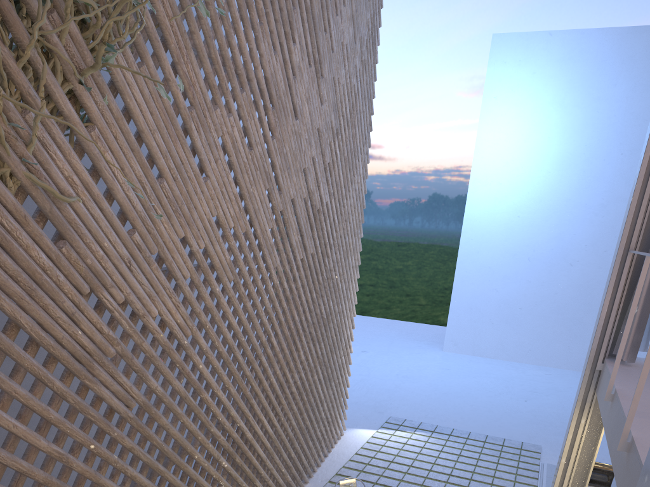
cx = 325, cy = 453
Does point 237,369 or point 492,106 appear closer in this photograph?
point 237,369

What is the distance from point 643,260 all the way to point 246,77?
1974mm

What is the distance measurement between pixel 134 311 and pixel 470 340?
7.74 metres

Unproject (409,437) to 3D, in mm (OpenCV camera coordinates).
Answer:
(834, -153, 5181)

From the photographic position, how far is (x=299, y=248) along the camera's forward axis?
3.05 meters

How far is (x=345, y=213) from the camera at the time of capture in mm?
3887

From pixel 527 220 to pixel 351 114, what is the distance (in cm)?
523

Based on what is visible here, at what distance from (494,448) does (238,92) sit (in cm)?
386

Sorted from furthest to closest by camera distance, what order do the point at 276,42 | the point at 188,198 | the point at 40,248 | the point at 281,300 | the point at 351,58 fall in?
the point at 351,58
the point at 281,300
the point at 276,42
the point at 188,198
the point at 40,248

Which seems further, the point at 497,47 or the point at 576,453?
the point at 497,47

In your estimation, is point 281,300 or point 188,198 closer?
point 188,198

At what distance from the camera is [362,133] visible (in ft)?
13.0

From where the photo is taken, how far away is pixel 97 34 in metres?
1.35

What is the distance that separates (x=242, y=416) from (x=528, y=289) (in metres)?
6.82

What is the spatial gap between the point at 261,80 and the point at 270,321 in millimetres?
1084

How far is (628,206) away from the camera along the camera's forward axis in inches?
91.2

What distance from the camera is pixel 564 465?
2790 millimetres

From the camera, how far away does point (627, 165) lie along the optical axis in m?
7.14

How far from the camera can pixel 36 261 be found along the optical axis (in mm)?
1297

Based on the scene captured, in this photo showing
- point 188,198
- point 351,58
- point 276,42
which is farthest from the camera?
point 351,58

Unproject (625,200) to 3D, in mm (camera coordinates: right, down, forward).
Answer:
(4190, -3525, 7280)

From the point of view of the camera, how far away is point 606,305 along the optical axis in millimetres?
2436

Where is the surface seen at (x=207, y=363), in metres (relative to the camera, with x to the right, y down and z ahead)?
(-0.53, -0.40, 2.35)
